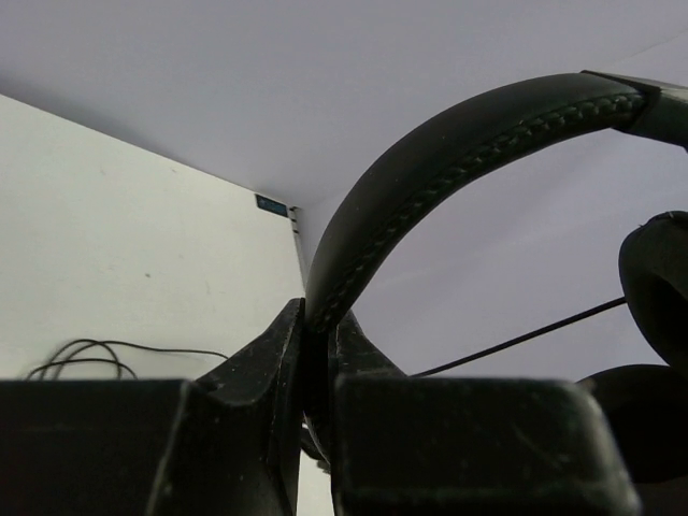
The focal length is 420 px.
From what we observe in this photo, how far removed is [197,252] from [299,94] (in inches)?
12.19

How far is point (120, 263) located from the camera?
1.927 ft

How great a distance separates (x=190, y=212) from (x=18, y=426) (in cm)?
74.5

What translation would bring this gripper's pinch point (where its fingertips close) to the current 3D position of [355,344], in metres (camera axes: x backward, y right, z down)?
(0.049, 0.010, 0.003)

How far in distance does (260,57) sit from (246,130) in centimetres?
16.3

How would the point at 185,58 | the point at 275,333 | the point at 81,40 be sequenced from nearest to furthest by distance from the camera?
the point at 275,333, the point at 81,40, the point at 185,58

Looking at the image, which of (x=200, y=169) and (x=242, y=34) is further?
(x=200, y=169)

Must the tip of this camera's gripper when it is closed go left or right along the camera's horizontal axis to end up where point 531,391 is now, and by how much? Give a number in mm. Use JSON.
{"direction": "right", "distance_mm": 21}

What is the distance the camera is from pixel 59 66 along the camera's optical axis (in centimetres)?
51.4

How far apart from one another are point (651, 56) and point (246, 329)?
0.861 metres

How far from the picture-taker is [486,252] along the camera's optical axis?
82.0cm

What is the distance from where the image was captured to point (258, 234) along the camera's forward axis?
2.899 feet

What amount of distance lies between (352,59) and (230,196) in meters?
0.369

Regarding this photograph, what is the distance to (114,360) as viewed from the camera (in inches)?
21.10

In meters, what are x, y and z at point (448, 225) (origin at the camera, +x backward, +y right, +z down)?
(-0.862, 0.230, -0.075)

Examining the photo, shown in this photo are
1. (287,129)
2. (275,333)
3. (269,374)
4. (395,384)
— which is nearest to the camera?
(395,384)

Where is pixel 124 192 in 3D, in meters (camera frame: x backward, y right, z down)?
(-0.629, -0.318, -0.104)

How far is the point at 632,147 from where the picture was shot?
2.364ft

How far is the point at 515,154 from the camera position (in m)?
0.089

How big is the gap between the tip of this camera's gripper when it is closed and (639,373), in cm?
14.1

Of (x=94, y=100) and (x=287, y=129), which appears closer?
(x=94, y=100)

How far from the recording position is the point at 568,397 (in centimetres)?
3.5

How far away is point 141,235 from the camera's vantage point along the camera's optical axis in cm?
63.2

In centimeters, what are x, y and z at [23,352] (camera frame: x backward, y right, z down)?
(-45.3, -34.0, 9.8)

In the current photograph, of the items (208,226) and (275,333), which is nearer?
(275,333)

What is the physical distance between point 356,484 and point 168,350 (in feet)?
2.095

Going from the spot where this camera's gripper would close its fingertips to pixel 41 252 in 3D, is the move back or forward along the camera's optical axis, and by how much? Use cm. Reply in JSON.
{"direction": "forward", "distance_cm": 35.2}
